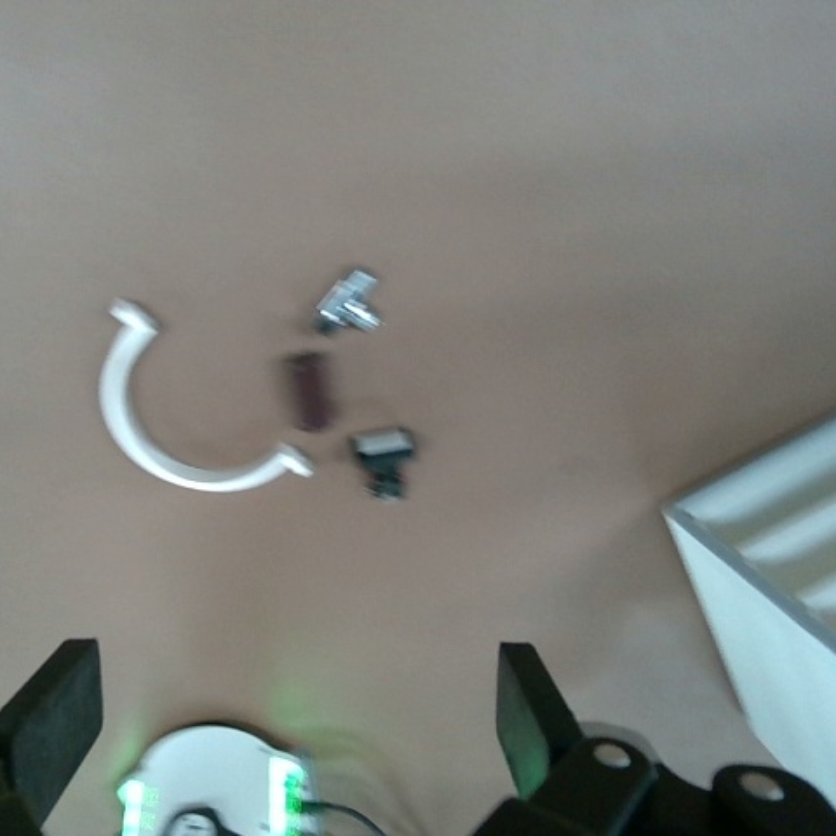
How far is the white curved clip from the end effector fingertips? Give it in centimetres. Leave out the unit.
40.6
